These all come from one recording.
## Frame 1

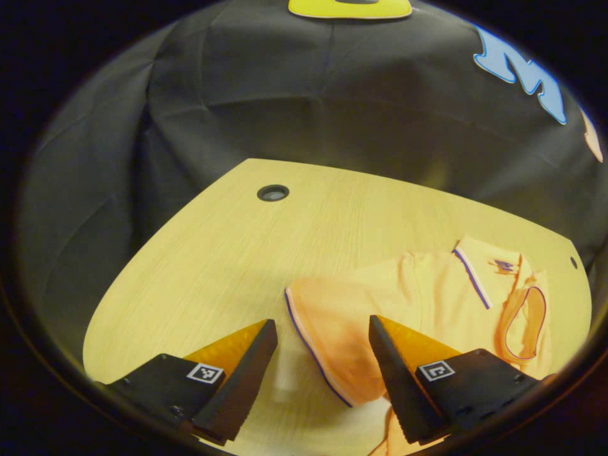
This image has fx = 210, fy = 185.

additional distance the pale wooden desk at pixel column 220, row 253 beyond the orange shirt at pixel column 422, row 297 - 0.052 m
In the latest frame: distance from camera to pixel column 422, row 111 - 0.271 m
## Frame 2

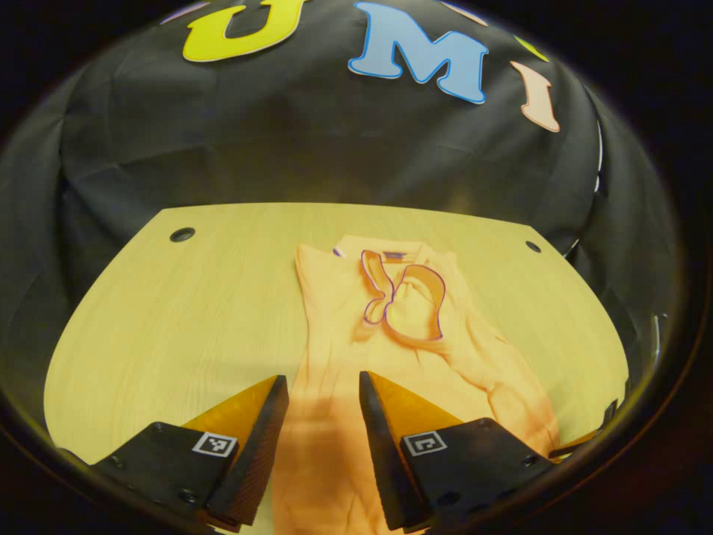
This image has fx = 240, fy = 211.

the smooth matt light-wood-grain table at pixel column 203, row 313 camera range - 0.243 m
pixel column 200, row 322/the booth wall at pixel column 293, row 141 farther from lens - the booth wall at pixel column 293, row 141
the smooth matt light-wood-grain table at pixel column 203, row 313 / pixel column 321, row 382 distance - 0.172 m
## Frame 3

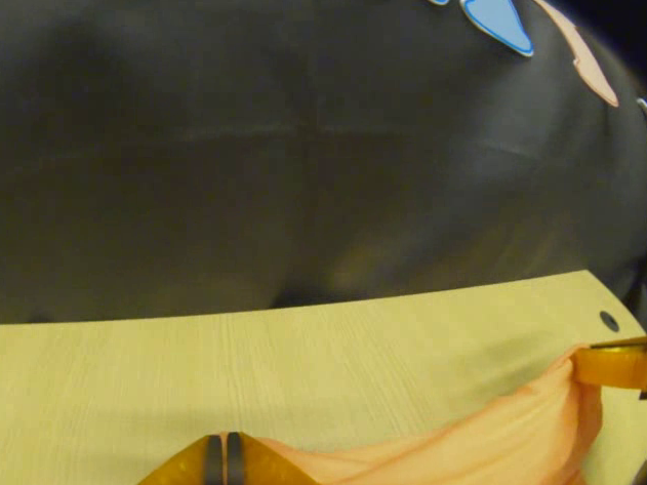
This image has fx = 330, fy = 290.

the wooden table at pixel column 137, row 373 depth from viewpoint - 0.208 m
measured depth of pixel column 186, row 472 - 0.080 m
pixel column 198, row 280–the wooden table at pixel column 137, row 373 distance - 0.107 m
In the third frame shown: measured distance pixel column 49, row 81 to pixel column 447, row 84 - 0.323 m
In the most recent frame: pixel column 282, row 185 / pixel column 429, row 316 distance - 0.214 m
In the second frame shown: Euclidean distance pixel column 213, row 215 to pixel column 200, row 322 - 0.326 m
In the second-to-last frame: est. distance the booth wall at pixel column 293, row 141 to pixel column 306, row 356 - 0.464 m
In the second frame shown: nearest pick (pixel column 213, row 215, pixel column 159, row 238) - pixel column 159, row 238
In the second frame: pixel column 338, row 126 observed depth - 0.420 m
